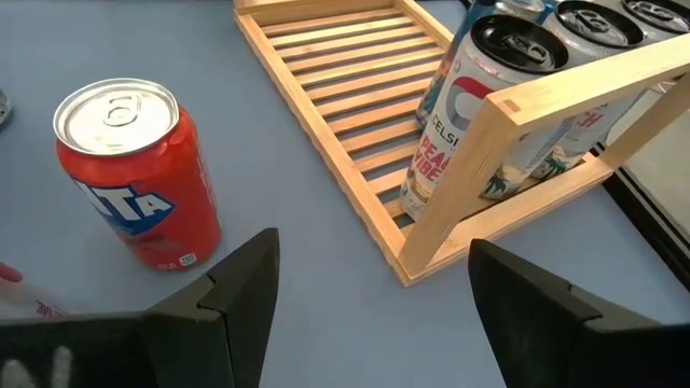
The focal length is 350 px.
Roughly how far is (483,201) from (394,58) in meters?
0.22

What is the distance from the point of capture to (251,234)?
27.5cm

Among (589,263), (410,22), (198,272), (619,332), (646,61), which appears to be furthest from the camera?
(410,22)

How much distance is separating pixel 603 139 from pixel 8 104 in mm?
575

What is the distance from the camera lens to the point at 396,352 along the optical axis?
23.6 centimetres

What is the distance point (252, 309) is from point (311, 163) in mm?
265

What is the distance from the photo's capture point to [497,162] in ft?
0.51

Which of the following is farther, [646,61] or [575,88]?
[646,61]

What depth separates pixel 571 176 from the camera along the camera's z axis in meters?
0.33

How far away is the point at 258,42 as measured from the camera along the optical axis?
1.296 feet

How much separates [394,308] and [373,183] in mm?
109

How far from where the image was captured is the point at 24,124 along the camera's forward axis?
1.006 ft

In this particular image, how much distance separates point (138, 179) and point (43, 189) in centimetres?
17.7

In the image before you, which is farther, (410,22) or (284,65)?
(410,22)

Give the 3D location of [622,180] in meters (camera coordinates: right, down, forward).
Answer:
(0.268, -0.012, 0.342)

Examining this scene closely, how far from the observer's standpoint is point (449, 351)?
0.792 ft

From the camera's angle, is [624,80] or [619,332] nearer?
[619,332]

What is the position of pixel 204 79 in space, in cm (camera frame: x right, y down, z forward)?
(-15.5, -12.2, 37.5)

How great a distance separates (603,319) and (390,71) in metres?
0.39

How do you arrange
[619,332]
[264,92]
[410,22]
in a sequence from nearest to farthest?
[619,332]
[264,92]
[410,22]

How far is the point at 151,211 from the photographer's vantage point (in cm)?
18.5

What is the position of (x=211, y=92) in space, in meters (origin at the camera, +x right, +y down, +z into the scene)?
(-0.142, -0.105, 0.364)

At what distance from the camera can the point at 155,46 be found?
0.40m
